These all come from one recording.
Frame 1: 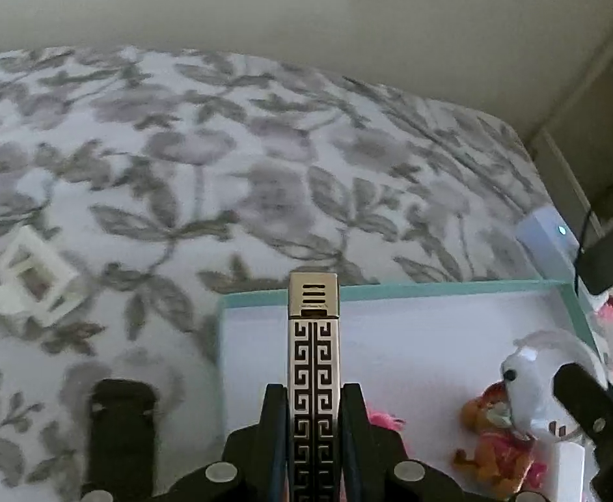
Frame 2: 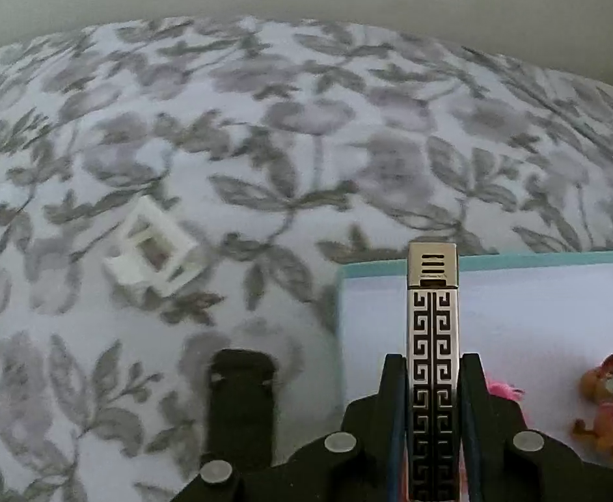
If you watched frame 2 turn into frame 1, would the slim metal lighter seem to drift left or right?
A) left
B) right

A)

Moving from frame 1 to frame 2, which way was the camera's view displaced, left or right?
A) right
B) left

B)

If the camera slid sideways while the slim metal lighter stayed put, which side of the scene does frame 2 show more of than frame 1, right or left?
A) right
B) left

B)

